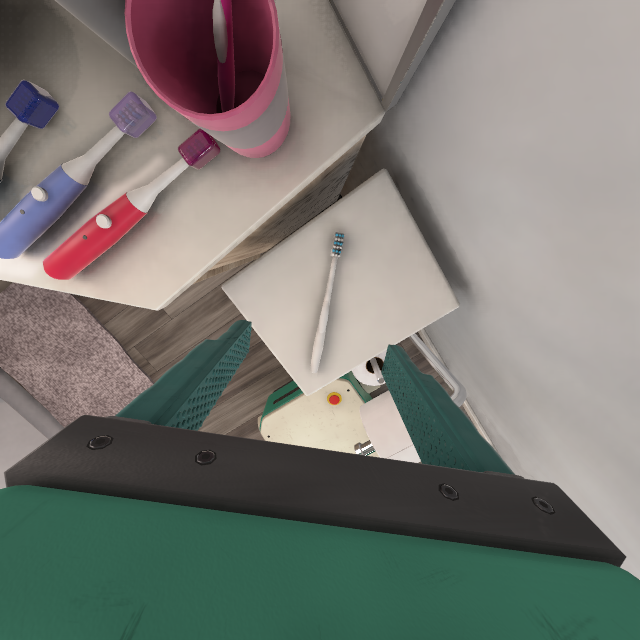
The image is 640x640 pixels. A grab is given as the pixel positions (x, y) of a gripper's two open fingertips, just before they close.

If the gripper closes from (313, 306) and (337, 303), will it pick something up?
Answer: Yes

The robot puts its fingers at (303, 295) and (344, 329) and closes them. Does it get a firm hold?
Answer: Yes

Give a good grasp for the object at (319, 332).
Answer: [[313, 303], [338, 308]]

